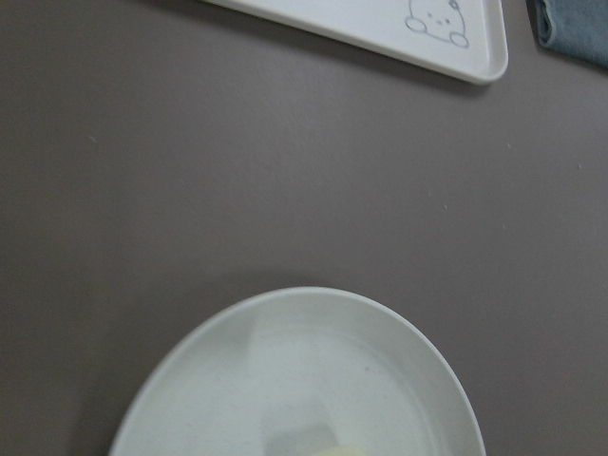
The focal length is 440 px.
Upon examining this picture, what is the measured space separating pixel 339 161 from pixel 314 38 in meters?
0.084

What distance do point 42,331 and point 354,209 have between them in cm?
16.7

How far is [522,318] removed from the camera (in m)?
0.285

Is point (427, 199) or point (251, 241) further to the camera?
point (427, 199)

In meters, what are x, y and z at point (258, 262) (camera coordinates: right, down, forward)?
(-0.024, 0.017, 0.228)

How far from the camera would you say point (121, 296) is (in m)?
0.199

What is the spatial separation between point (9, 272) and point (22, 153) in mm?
55

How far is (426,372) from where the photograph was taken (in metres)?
0.234

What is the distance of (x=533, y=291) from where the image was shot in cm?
29.4

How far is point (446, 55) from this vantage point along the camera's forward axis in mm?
316

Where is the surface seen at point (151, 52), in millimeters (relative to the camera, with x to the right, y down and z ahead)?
(-82, -95, 236)

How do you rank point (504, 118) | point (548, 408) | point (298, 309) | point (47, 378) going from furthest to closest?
point (504, 118) > point (548, 408) > point (298, 309) > point (47, 378)

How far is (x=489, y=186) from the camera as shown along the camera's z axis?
0.304 metres

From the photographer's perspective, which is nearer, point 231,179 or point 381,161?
point 231,179

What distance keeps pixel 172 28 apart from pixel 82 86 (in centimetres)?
6.1

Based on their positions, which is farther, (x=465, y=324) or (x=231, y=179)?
(x=465, y=324)

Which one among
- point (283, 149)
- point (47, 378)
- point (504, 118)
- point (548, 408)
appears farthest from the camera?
point (504, 118)

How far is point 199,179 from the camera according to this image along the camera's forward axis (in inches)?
8.99

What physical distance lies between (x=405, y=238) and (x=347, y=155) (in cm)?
6.1

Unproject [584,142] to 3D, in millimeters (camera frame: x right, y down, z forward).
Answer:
(227, -71, 357)

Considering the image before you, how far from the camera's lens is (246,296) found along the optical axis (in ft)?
0.724

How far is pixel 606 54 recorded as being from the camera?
1.286ft

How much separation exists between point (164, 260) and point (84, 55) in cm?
11.2
